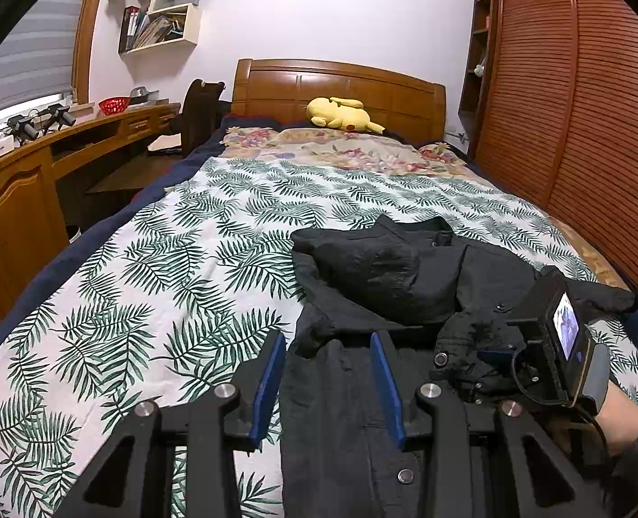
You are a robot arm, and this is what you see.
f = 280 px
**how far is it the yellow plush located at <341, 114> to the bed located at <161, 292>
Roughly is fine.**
1455mm.

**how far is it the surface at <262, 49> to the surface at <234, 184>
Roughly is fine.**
1408mm.

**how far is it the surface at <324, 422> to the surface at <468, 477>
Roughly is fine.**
197mm.

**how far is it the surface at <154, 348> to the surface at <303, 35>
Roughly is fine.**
1961mm.

